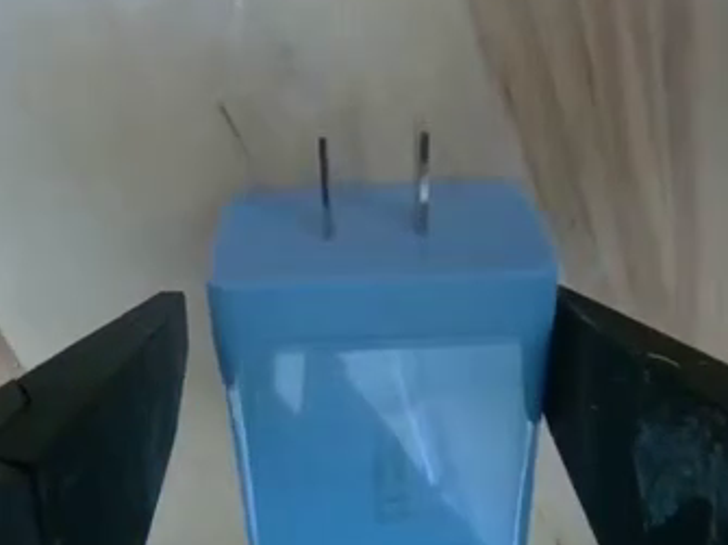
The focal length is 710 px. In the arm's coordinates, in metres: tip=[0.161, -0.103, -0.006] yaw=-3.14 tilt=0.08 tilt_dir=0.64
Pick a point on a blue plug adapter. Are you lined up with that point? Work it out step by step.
Blue plug adapter: at (377, 363)
Spot straight below the gripper: (365, 313)
Gap right in the picture ≈ 0.002 m
Gap up in the picture ≈ 0.002 m
Picture right, in the arm's axes = (cos(yaw), sin(yaw)) = (cos(-3.14), sin(-3.14)) = (-1.000, -0.002)
Picture up, in the arm's axes = (-sin(yaw), cos(yaw)) = (0.002, -1.000)
Move = gap right × picture right + gap up × picture up = 0.002 × (-1.000, -0.002) + 0.002 × (0.002, -1.000) = (-0.002, -0.002) m
Goal = tip + move = (0.161, -0.103) + (-0.002, -0.002) = (0.159, -0.105) m
Length of the move = √((-0.002)² + (-0.002)²) = 0.003 m
Lined up (within 0.02 m)? 0.003 < 0.02, so yes
